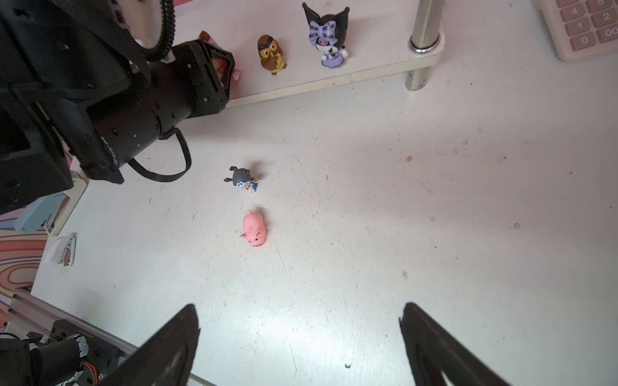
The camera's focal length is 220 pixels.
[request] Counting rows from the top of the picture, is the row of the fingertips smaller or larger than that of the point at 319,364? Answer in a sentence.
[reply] The row number is smaller for the fingertips.
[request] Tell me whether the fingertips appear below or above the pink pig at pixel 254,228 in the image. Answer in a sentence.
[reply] The fingertips appear below the pink pig at pixel 254,228 in the image.
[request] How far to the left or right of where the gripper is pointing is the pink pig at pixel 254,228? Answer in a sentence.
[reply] Lining my fingers up with the pink pig at pixel 254,228 takes a sideways move of 6.7cm left.
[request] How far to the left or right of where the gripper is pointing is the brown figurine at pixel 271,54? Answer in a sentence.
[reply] Lining my fingers up with the brown figurine at pixel 271,54 takes a sideways move of 3.7cm left.
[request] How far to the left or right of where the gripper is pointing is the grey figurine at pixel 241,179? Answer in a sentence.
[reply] Lining my fingers up with the grey figurine at pixel 241,179 takes a sideways move of 8.8cm left.
